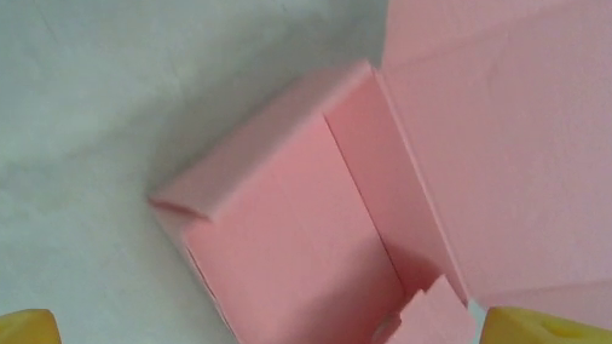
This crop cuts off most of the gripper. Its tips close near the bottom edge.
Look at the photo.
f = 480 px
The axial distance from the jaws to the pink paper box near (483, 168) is 12.3 cm.
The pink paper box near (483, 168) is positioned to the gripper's right.
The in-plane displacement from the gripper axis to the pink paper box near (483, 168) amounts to 9.9 cm right and 2.8 cm down.
